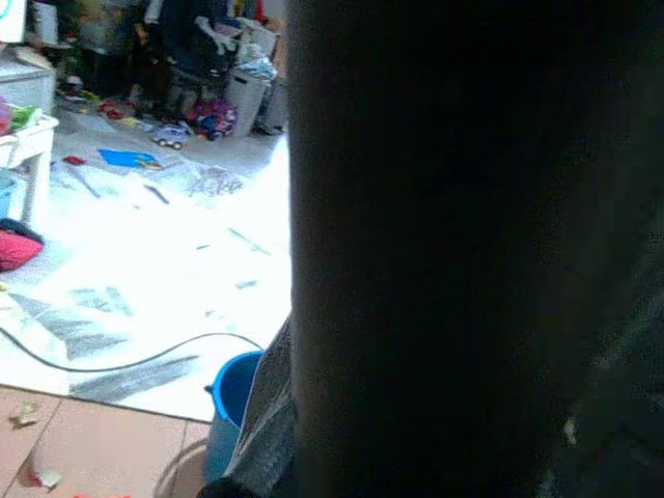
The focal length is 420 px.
Question: What is the distance between the camera and the spot at (133, 362)?
Answer: Approximately 1.110 metres.

Question: What depth does the camera see the spot at (603, 315) at?
Answer: Approximately 0.067 metres.

Question: How much more distant than the spot at (433, 384) is the spot at (85, 443)?
Answer: Approximately 0.821 metres.

Question: What's the camera depth reading for the spot at (491, 370)?
Answer: Approximately 0.067 metres.

Question: How far does the camera sit from the spot at (416, 189)?
Answer: Approximately 0.062 metres.

Question: From where this photo was taken, how far away is the spot at (386, 352)?
Answer: Approximately 0.068 metres.

